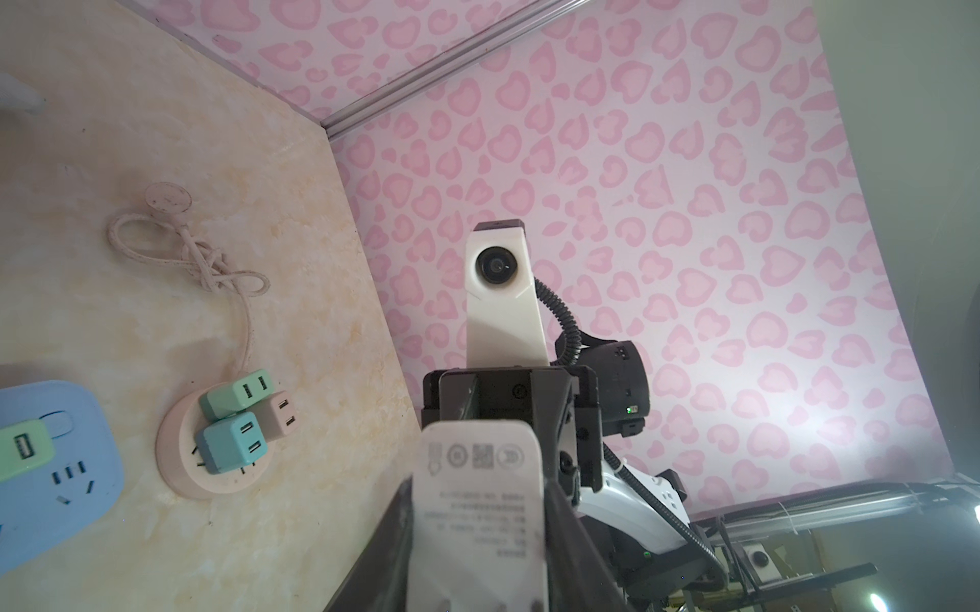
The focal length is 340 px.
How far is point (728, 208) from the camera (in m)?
0.661
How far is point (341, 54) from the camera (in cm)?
62.0
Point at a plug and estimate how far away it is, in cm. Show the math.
Pixel: (233, 444)
Endpoints: (222, 419), (240, 467)
Apparent span = √((240 − 222)² + (467 − 419)²) = 51 px
True span ≈ 4.3 cm
Distance from the camera = focal length × true span / apparent span = 340 × 4.3 / 51 = 28.7 cm
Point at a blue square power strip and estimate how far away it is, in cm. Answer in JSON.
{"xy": [83, 475], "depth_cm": 23.6}
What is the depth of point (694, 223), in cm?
67.5
